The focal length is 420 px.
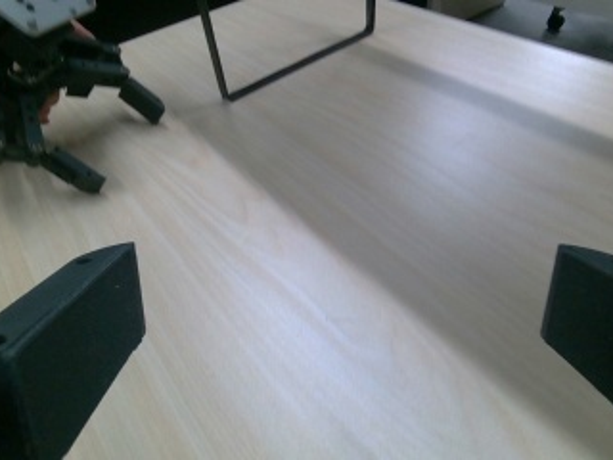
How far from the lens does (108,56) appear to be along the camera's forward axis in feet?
1.07

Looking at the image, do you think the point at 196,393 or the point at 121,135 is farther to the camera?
the point at 121,135

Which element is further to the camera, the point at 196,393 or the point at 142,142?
the point at 142,142

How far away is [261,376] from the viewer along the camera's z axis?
0.20m

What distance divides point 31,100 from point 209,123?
0.13 metres

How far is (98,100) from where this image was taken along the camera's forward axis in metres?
0.41

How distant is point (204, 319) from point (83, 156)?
0.670 feet

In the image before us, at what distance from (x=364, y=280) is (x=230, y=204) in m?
0.11

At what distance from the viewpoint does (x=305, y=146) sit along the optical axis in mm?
321

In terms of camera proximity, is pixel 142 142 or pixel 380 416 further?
pixel 142 142

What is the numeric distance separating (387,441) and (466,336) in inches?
2.55

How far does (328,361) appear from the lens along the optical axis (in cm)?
20.1

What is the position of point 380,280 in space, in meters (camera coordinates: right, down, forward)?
(0.041, 0.028, 0.230)

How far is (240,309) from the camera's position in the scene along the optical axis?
22.4cm

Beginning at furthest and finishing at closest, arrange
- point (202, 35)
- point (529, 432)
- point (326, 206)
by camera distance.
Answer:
1. point (202, 35)
2. point (326, 206)
3. point (529, 432)

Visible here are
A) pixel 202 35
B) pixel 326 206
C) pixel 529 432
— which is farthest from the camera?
pixel 202 35

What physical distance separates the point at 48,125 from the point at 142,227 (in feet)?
0.63

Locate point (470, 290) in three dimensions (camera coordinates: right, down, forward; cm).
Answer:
(8.7, 3.2, 22.2)

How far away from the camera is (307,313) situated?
21.9 centimetres

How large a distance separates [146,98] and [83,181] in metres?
0.10

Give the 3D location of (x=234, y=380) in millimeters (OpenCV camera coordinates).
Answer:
(-34, 71, 196)

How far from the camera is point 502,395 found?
0.18m

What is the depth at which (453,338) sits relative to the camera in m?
0.20
